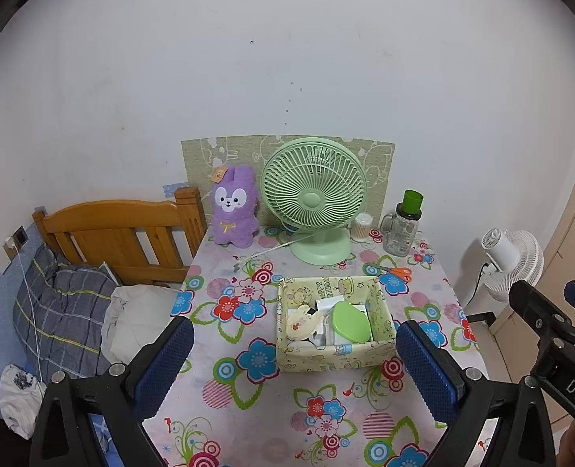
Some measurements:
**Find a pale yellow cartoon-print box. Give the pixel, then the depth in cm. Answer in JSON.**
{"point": [332, 358], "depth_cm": 34.2}

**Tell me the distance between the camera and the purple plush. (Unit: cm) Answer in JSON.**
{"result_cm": 62.5}

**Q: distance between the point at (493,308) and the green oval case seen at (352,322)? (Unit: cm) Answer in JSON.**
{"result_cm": 142.1}

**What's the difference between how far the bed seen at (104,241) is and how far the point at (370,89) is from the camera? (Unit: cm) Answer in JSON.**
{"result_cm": 25.5}

